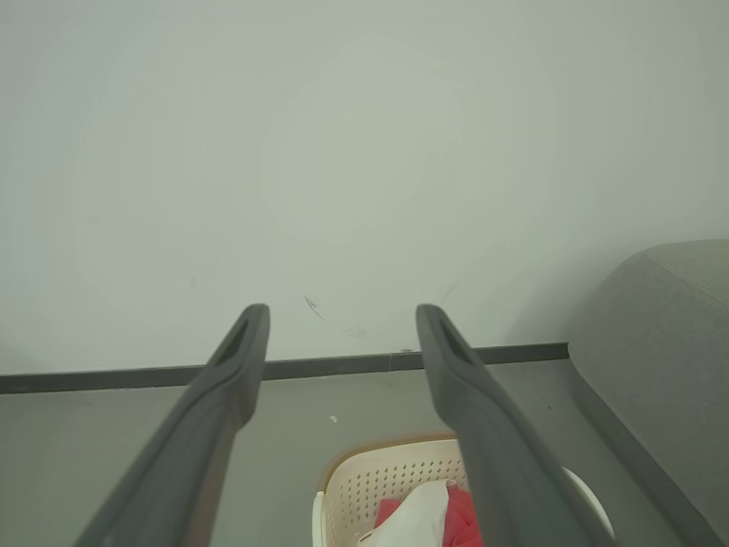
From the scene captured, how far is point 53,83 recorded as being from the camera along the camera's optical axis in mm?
442

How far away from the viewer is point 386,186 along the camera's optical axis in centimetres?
57.2

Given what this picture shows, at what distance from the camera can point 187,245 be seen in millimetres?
578

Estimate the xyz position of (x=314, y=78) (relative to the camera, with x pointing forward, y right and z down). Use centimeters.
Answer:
(48.1, -6.6, -25.8)

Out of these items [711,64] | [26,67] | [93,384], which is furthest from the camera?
[93,384]

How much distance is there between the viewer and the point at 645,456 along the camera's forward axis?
20.33 inches

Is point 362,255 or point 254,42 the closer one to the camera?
point 254,42

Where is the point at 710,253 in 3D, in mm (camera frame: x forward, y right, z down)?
(503, 475, -27)

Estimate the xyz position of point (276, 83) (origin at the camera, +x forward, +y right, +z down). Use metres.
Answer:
(0.479, -0.116, -0.251)

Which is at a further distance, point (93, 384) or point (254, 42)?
point (93, 384)

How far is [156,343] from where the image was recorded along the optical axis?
0.667m

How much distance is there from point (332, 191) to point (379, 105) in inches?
5.44

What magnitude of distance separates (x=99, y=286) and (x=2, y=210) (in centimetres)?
17.5

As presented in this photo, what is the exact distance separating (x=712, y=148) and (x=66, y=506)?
3.753ft

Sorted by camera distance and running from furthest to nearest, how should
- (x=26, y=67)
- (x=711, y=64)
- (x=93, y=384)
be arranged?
1. (x=93, y=384)
2. (x=711, y=64)
3. (x=26, y=67)

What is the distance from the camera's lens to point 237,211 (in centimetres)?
56.2

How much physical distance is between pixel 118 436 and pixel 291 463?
0.975 feet

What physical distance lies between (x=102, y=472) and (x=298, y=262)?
0.441 meters

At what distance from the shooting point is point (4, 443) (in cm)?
56.8

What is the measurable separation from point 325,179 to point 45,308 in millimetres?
532

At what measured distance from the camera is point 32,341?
63.2cm

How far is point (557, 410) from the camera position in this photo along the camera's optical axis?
69.9 centimetres
